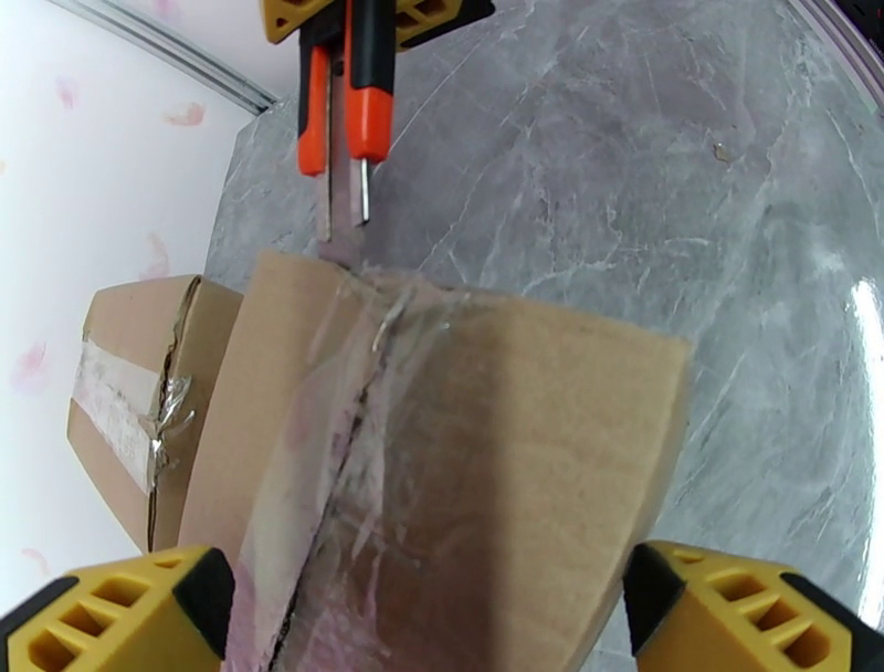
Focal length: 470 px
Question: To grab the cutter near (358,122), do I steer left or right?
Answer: That's left.

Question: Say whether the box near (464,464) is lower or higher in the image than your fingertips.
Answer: The box near (464,464) is higher in the image.

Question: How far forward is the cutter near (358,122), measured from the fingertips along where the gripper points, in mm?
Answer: About 70 mm.

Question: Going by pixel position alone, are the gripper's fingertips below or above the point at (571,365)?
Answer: The gripper's fingertips appear below the point at (571,365) in the picture.

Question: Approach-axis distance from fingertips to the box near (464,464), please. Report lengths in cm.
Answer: About 1.1 cm.

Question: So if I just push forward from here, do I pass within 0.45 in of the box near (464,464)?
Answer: nope

